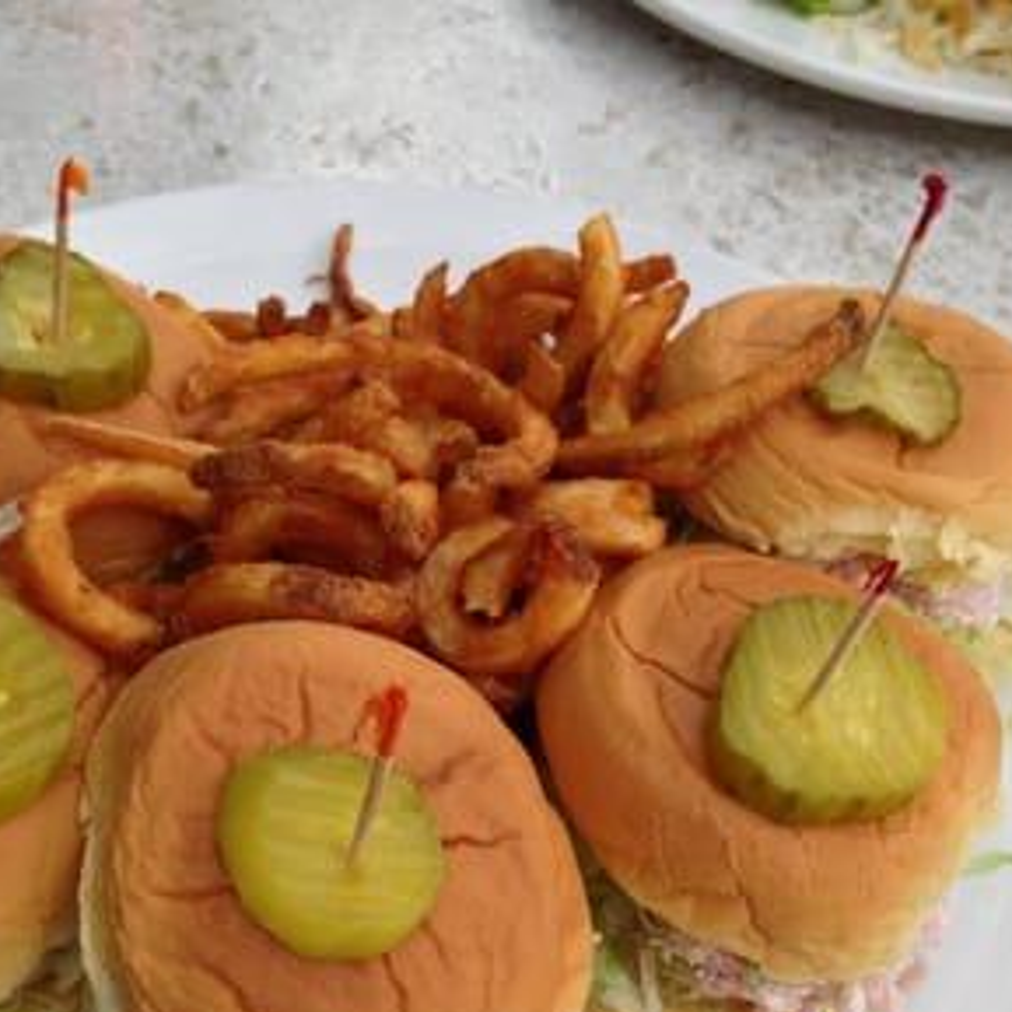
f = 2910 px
the toothpick with red tip seen at (908, 253) depth from viewpoint: 21 in
